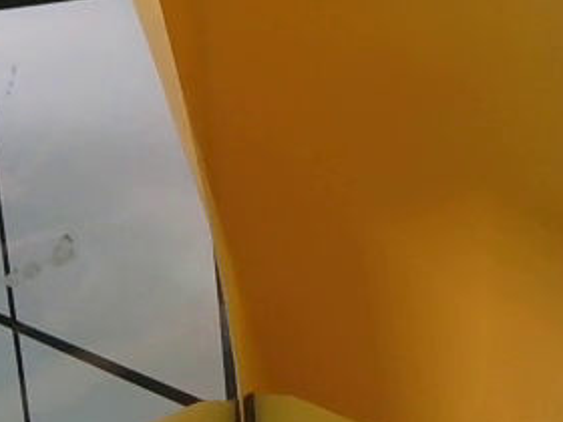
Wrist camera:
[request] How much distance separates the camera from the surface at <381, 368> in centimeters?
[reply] 14.7
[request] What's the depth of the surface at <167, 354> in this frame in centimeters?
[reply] 19.8
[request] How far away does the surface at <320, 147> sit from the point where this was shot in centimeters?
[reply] 14.5
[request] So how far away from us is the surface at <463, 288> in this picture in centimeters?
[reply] 13.2
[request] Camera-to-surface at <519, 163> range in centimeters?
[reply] 12.1
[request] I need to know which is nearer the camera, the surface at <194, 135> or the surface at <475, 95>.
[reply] surface at <475, 95>
